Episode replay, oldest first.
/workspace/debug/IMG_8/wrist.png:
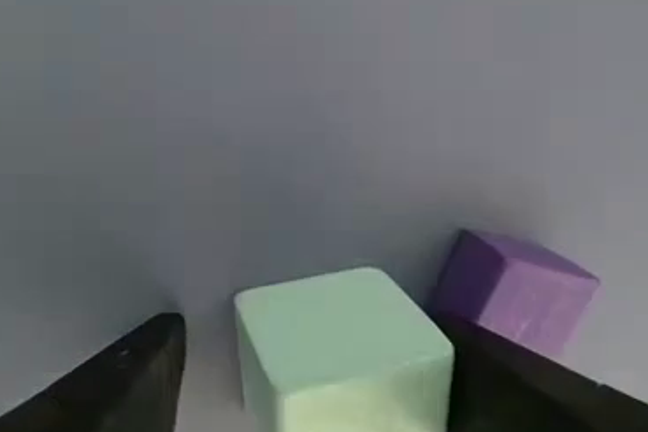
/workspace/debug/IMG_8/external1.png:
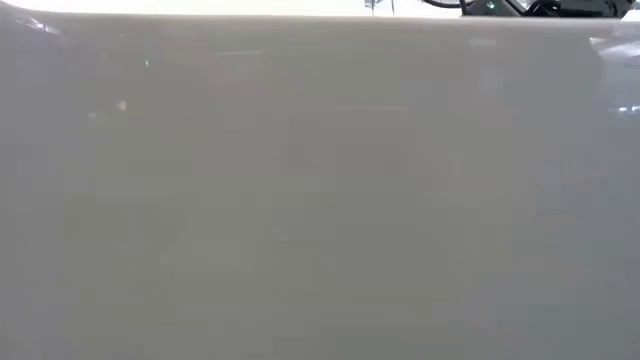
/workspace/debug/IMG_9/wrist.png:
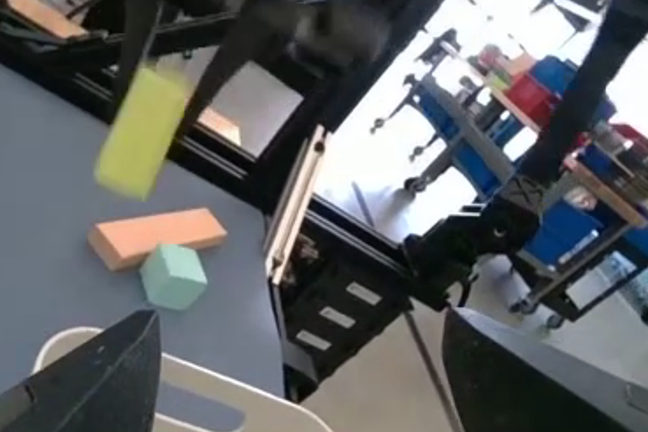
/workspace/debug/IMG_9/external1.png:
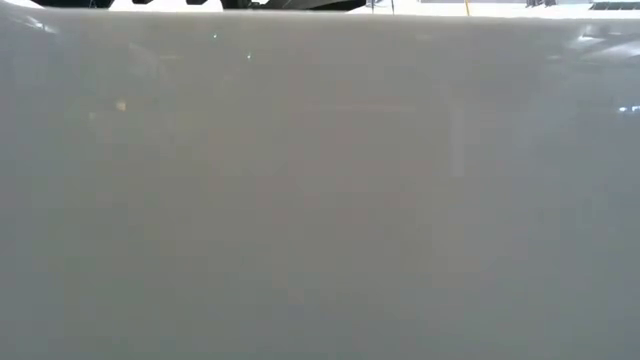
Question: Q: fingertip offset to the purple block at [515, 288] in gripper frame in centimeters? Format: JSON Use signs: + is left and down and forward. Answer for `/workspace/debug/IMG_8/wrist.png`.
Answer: {"left_cm": -4.2, "down_cm": -1.0, "forward_cm": 0.3}

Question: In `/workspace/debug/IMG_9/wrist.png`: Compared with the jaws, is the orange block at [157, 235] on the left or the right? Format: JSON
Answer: {"value": "left"}

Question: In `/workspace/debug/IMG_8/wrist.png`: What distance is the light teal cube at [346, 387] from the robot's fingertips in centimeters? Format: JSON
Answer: {"value_cm": 2.5}

